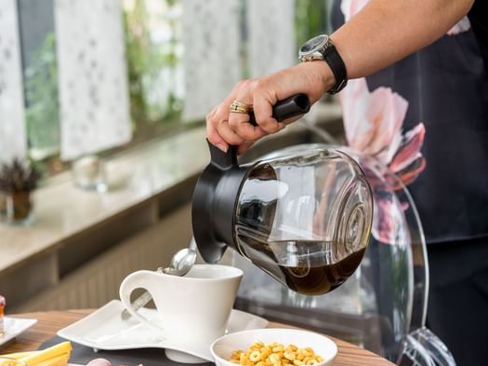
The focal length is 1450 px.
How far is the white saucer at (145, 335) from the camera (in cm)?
178.0
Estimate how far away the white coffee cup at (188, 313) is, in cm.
169.9
